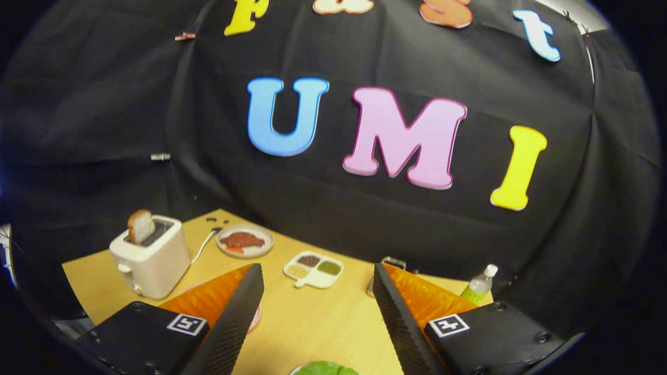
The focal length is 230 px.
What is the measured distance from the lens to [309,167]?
0.78 metres

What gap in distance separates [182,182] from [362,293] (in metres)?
1.02

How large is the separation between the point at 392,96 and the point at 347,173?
30.7 centimetres

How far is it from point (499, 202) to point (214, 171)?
112.9 centimetres

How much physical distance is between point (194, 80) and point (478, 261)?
4.899 ft

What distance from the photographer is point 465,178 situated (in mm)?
624

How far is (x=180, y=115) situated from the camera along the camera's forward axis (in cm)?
91.7

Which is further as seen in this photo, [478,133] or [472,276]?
[472,276]

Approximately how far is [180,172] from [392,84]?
1.05 meters

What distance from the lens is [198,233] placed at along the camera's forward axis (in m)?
0.75

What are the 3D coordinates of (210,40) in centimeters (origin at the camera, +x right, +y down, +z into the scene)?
(-58.5, -80.1, 78.7)

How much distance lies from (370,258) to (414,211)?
0.841 ft

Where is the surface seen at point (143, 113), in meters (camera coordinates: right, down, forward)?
(-0.886, -0.381, 0.771)

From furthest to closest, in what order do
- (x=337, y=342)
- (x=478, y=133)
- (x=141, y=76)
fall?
(x=141, y=76)
(x=478, y=133)
(x=337, y=342)

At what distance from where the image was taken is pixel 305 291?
0.57 meters

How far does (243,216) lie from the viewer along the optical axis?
0.97 m

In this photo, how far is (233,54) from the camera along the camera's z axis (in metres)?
0.77

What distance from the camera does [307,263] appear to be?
66.8 cm

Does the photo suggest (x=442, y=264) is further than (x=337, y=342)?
Yes

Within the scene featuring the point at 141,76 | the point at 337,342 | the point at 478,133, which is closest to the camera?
the point at 337,342

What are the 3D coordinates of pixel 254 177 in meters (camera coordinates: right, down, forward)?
(-0.308, -0.043, 0.882)

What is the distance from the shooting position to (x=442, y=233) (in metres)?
0.69

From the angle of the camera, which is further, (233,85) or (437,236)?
(233,85)
